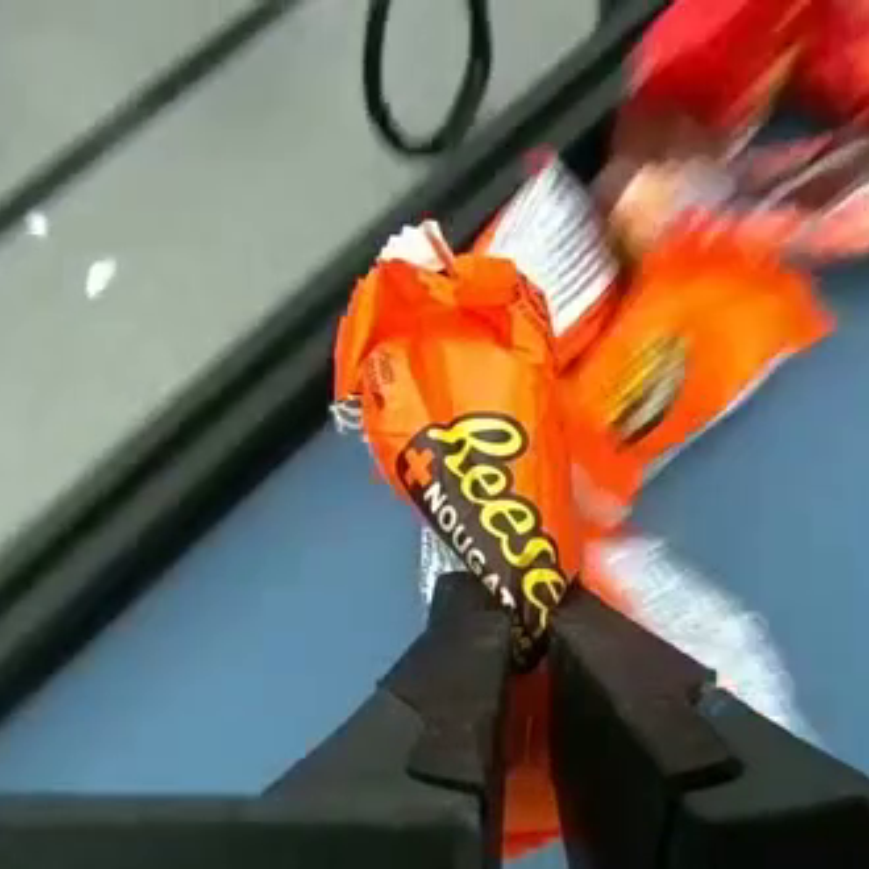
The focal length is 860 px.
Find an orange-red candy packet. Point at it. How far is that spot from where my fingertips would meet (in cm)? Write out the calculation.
Where the fingertips would meet: pixel (517, 632), depth ≈ 11.0 cm
Orange-red candy packet: pixel (722, 314), depth ≈ 17.1 cm
Ahead = object depth − fingertip depth = 17.1 − 11.0 = 6.1 cm
Right of the fingertips ≈ 4.7 cm
Down from the fingertips ≈ -5.3 cm
Distance = √(ahead² + right² + down²) = √(6.1² + 4.7² + (-5.3)²) = 9.3 cm
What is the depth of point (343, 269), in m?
0.186
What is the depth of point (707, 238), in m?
0.173
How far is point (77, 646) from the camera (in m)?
0.176
